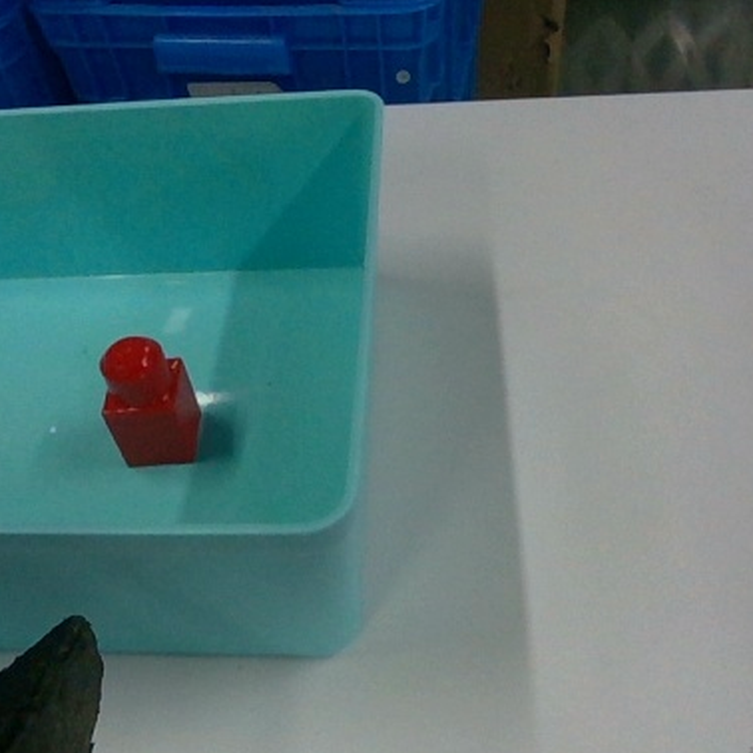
Question: Estimate the red block near (152,415)'s real width, not how big it looks in the image. Give it in centimetres. Round it.
Answer: 4 cm

